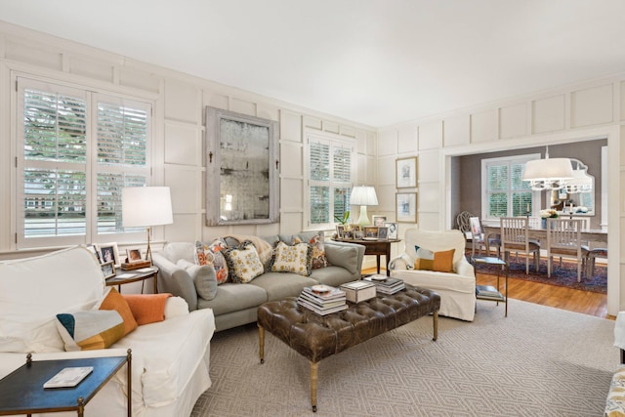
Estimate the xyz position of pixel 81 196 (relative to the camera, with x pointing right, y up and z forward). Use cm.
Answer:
(-214, 11, 280)

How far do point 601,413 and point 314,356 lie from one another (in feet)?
5.57

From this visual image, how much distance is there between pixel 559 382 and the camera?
6.81 ft

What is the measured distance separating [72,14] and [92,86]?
664mm

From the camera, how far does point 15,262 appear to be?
5.43ft

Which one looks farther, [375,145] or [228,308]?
[375,145]

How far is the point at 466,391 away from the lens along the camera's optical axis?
6.51 ft

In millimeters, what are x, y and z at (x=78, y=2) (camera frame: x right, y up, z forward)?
(-1697, 1495, 2191)

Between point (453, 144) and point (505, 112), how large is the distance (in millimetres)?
765

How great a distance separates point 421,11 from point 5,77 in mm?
3359

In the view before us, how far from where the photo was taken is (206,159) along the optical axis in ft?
11.7

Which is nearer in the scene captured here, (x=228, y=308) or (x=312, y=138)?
(x=228, y=308)

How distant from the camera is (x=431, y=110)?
182 inches

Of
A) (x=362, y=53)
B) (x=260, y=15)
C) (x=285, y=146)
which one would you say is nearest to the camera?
(x=260, y=15)

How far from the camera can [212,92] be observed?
11.9 ft

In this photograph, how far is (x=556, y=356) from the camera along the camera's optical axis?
243cm

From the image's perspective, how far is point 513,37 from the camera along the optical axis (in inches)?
103

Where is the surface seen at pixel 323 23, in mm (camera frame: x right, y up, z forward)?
(90, 1486, 2432)

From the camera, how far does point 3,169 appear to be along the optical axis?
8.09 feet

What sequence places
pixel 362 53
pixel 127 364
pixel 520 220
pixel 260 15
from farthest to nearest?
pixel 520 220
pixel 362 53
pixel 260 15
pixel 127 364

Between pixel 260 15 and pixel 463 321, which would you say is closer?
pixel 260 15

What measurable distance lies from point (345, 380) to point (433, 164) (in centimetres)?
380

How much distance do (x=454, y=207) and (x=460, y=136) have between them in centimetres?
418
